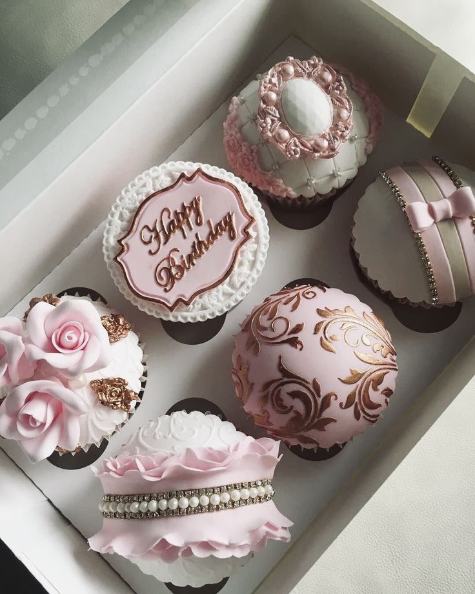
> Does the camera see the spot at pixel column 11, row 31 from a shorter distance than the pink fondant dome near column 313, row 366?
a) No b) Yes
a) No
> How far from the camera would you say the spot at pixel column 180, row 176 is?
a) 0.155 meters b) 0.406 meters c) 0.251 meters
b) 0.406 meters
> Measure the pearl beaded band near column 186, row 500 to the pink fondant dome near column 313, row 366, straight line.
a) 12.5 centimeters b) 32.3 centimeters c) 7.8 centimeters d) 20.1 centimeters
c) 7.8 centimeters
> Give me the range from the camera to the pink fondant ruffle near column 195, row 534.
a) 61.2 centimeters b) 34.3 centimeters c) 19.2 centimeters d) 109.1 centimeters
b) 34.3 centimeters
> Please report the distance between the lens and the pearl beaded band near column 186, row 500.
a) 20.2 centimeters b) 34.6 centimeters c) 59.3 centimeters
b) 34.6 centimeters
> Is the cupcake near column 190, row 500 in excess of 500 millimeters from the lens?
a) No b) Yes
a) No
